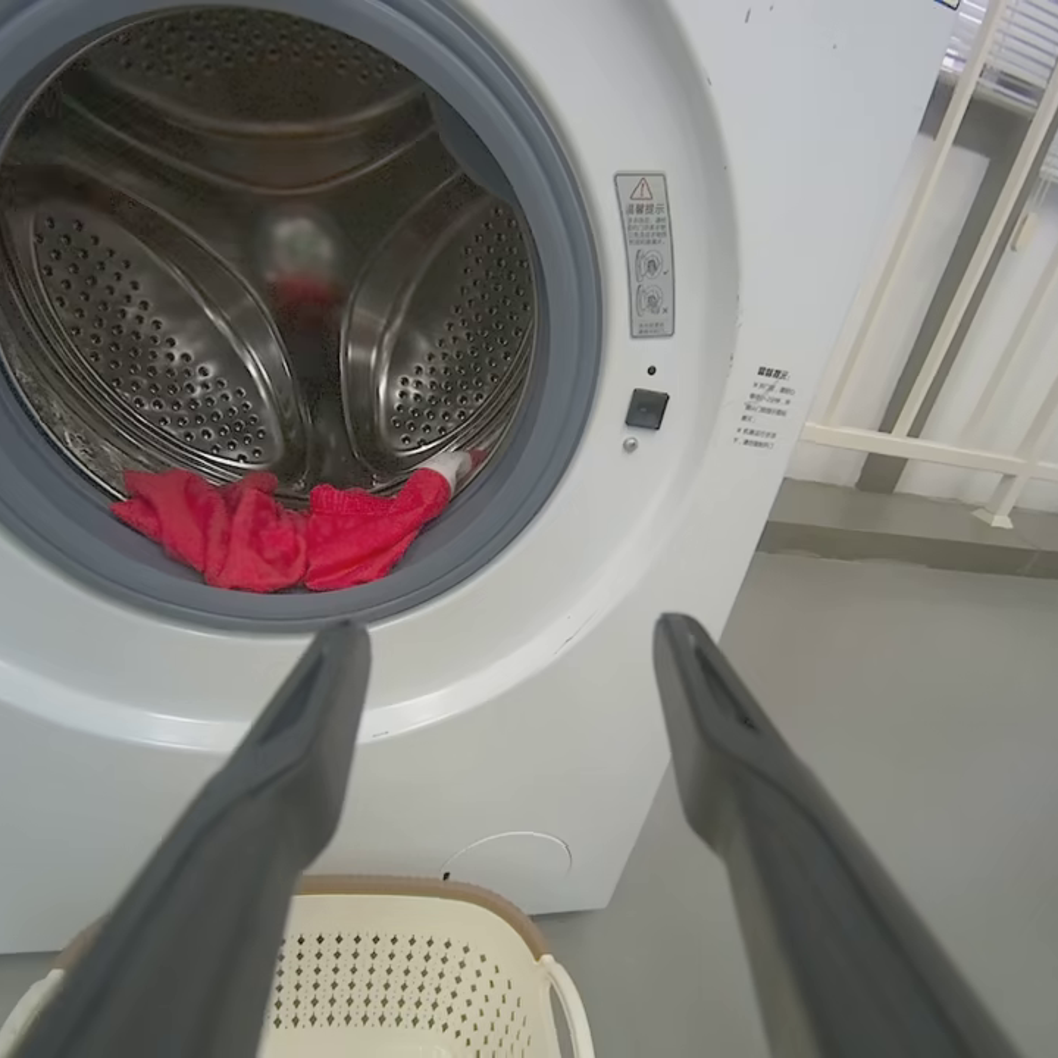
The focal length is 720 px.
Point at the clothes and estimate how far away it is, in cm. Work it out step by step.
Pixel: (284, 529)
Endpoints: (140, 533), (425, 526)
Size in pixels = √((425 - 140)² + (533 - 526)²) = 285 px
Actual size ≈ 16.7 cm
Distance = focal length · actual size / size in pixels = 720 · 16.7 / 285 = 42.2 cm
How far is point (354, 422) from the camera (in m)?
0.730
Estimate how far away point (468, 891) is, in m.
0.480
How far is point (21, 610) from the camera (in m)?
0.380
